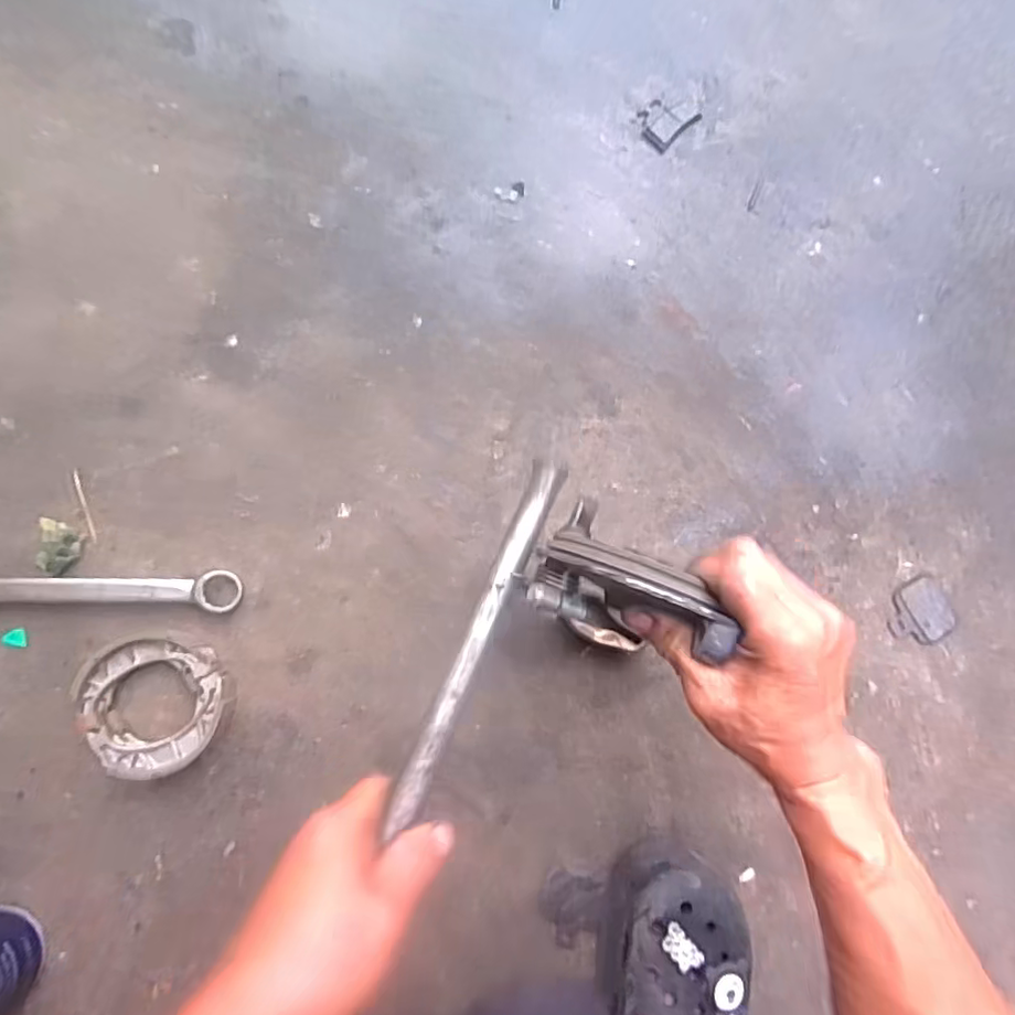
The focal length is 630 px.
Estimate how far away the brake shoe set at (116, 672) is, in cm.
46.4
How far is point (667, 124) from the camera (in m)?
0.546
